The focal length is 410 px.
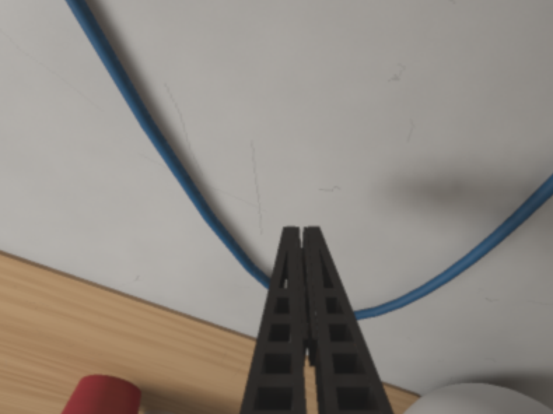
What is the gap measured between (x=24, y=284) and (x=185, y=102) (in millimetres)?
157

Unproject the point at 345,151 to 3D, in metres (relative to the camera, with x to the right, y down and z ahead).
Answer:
(0.026, -0.021, 0.158)

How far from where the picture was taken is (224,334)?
252 mm

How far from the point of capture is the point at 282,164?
164 mm

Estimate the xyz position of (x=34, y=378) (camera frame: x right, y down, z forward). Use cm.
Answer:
(-18.2, 12.9, 31.2)

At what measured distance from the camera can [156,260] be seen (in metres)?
0.211

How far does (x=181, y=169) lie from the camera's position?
0.535 ft

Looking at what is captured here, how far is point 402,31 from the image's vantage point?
0.125 meters

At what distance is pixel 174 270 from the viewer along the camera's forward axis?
216 millimetres

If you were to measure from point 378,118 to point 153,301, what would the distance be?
0.164 m

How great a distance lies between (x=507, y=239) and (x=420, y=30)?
0.109m

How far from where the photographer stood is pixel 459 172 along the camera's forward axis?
162mm

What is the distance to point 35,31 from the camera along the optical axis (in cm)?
13.1

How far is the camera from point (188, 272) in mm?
216

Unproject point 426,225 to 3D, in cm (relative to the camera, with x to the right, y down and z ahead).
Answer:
(6.6, 0.8, 18.3)
